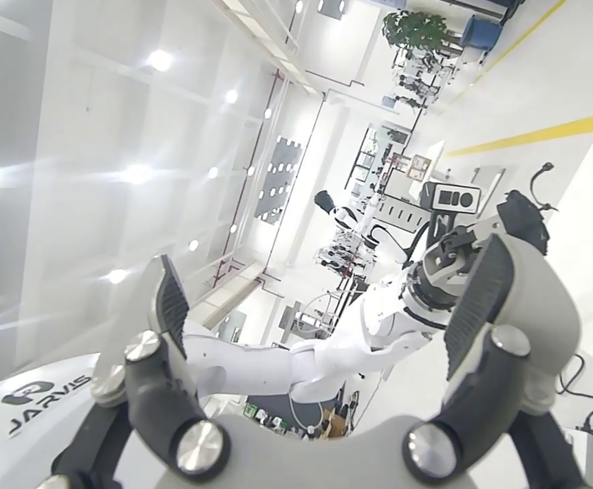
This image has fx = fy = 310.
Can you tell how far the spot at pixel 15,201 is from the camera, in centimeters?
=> 421.6 centimeters.
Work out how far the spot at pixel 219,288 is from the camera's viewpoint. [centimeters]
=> 792.9 centimeters.
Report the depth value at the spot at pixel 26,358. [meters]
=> 4.904 meters.
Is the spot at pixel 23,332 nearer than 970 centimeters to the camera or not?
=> Yes.
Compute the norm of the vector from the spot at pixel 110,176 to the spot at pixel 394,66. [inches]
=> 220.7 inches.
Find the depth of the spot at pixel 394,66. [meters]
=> 5.909 meters.
